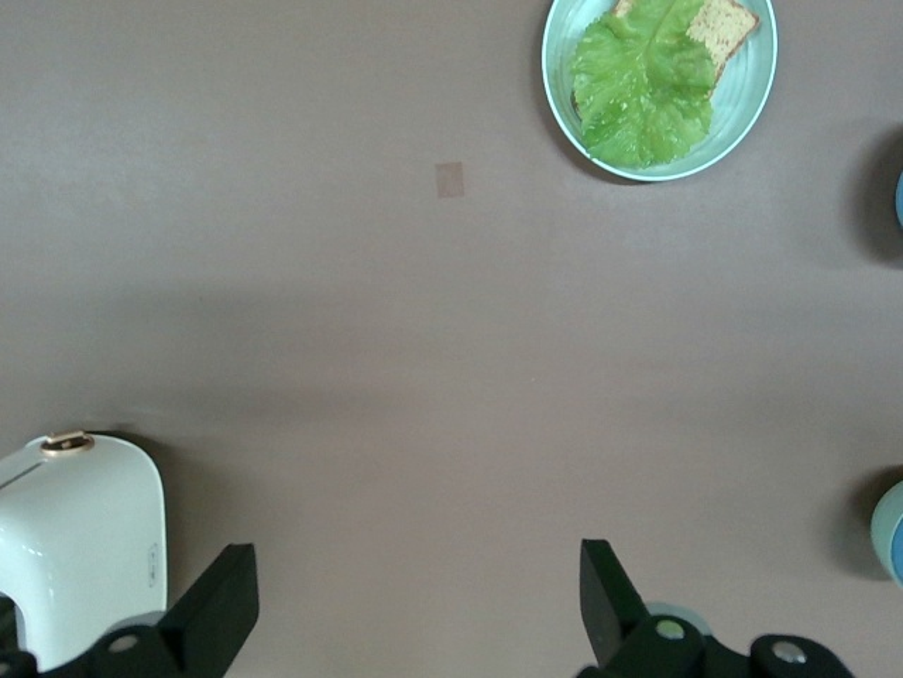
Quick check: fingertips to the white toaster at x=82, y=523, along the approach axis, how far in cm? No need to be exact. Number only.
=> 25
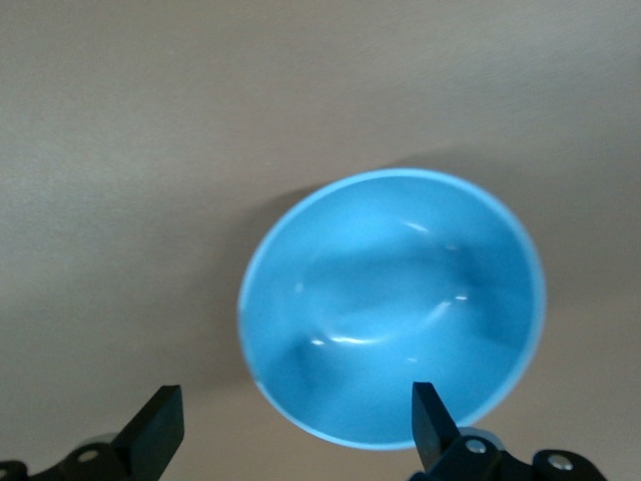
Quick check: fingertips to the blue bowl at x=399, y=278, along the approach axis, how far in cm? No need to be exact. Number only.
=> 5
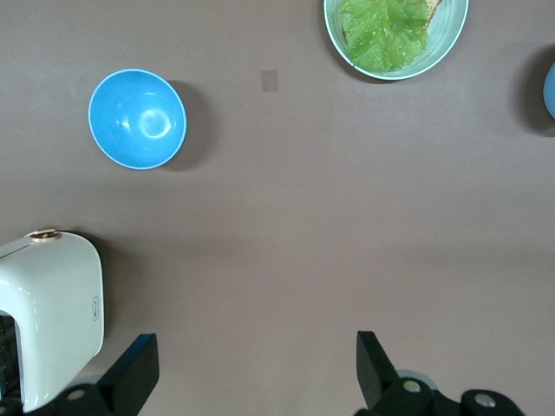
Quick check: fingertips to the blue bowl at x=137, y=117, along the approach axis, how far in cm? No need to be exact. Number only.
=> 35
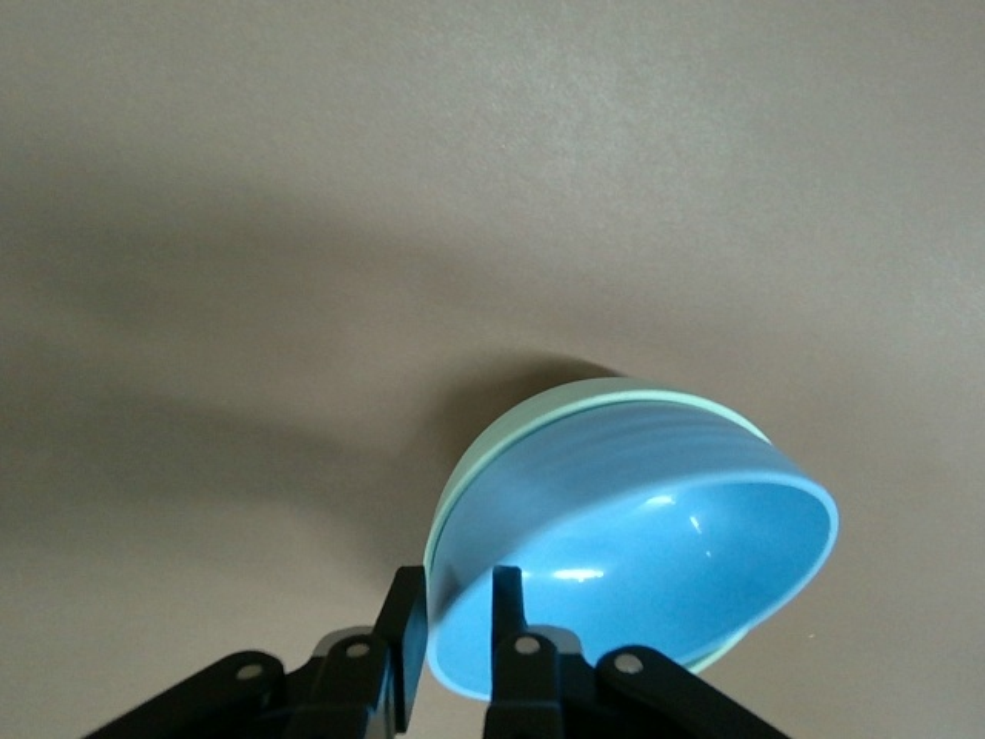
Quick check: fingertips to the blue bowl at x=657, y=527, along the approach axis, how far in cm? No need to be exact. Number only.
=> 8
